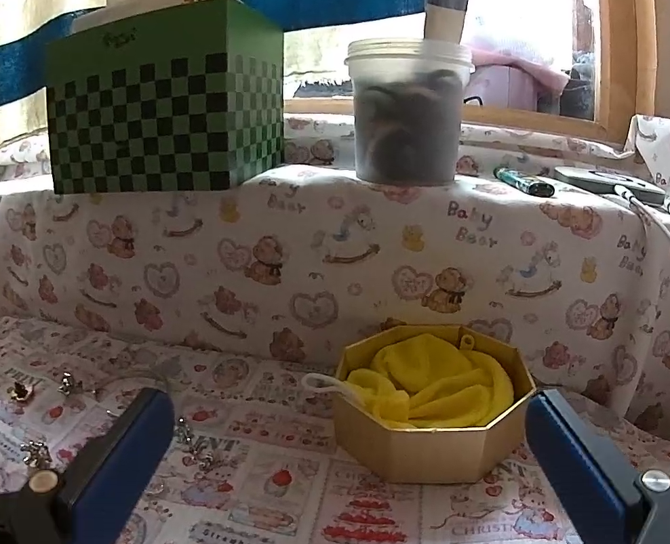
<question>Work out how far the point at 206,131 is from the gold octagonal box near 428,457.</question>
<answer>23.7 cm</answer>
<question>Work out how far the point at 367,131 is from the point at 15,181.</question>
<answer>40.9 cm</answer>
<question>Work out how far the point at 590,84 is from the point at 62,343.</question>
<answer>61.5 cm</answer>
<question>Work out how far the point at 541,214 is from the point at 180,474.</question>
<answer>27.8 cm</answer>
